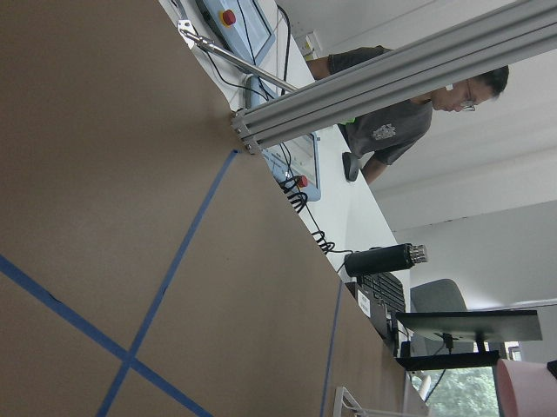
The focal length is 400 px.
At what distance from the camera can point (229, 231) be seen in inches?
22.72

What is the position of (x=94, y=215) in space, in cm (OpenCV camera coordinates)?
(-18.1, 0.4, 39.6)

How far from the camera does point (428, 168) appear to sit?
8.451ft

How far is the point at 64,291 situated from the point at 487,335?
3.695 ft

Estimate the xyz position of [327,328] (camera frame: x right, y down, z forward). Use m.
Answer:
(0.093, 0.225, 0.770)

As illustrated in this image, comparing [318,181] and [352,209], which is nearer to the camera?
[318,181]

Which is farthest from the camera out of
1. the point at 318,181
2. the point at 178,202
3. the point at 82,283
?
the point at 318,181

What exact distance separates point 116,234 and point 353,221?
39.61 inches

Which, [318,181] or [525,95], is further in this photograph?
[525,95]

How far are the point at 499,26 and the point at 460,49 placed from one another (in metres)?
0.045

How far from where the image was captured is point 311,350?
2.295 ft

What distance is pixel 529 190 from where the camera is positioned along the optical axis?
7.187 ft

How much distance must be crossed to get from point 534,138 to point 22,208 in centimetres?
256.0

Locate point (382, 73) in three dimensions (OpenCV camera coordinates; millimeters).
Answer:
(134, -178, 523)

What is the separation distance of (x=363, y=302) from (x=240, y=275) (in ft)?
1.883

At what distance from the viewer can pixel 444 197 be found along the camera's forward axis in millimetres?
2470

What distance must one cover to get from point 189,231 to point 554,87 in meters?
2.643

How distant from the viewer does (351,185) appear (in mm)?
1397

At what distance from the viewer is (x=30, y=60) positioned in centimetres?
37.2

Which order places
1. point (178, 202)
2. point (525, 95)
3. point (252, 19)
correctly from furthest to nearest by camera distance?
point (525, 95), point (252, 19), point (178, 202)

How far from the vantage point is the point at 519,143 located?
2.301 meters

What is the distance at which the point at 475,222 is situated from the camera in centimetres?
227.3

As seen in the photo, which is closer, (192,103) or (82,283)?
(82,283)
